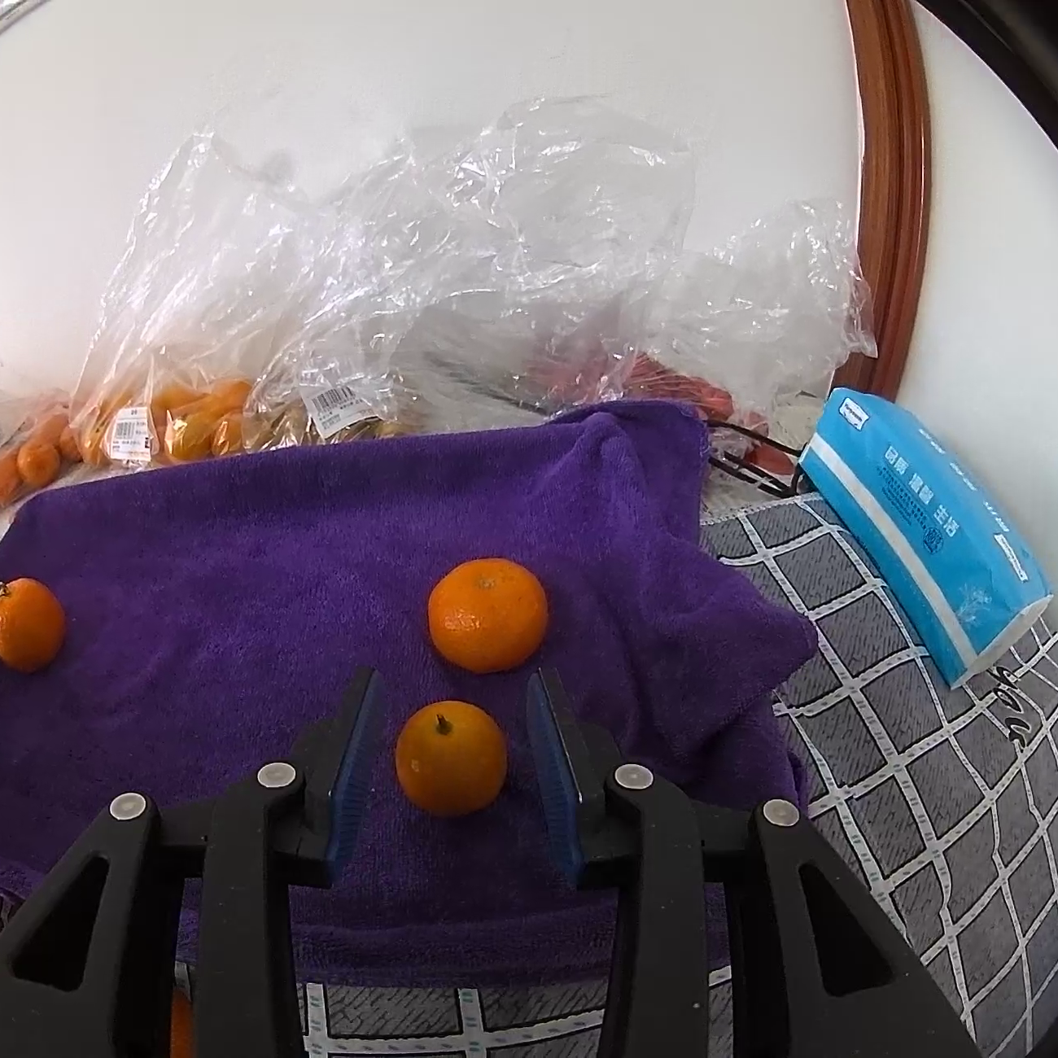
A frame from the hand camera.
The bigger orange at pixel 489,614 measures 40 mm across.
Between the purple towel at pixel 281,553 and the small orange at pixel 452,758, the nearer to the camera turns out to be the small orange.
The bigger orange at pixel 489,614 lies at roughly 157 mm from the camera.
